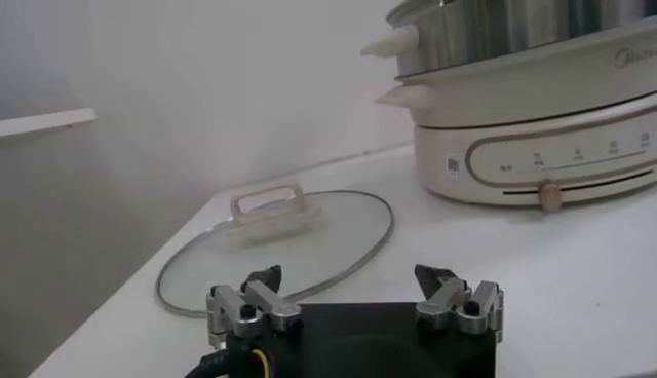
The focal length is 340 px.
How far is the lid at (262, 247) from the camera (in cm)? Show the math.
Physical span ≈ 29.0 cm
Endpoints: (165, 265), (392, 224)
Span in the image = √((392 - 165)² + (265 - 224)²) = 231 px
Depth = focal length · physical span / span in the image = 340 · 29.0 / 231 = 42.7 cm
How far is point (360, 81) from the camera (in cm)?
69.9
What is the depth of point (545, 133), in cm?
29.3
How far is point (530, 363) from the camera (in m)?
0.18
